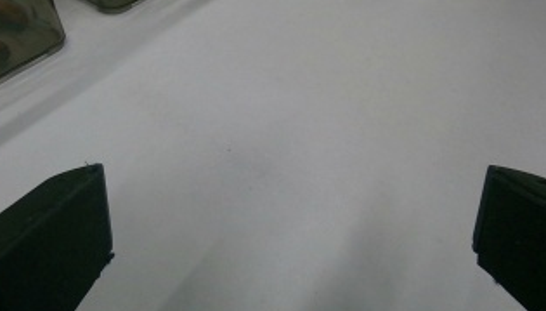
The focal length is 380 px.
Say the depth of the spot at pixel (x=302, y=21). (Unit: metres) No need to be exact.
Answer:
0.22 m.
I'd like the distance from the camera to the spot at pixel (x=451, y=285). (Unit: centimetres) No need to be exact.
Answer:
13 cm.
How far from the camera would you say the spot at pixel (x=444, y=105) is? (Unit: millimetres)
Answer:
193 mm.
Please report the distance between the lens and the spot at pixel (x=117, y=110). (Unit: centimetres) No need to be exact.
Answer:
16 cm.
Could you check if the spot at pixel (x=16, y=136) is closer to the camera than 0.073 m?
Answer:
No.
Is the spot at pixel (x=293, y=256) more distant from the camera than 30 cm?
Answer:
No.
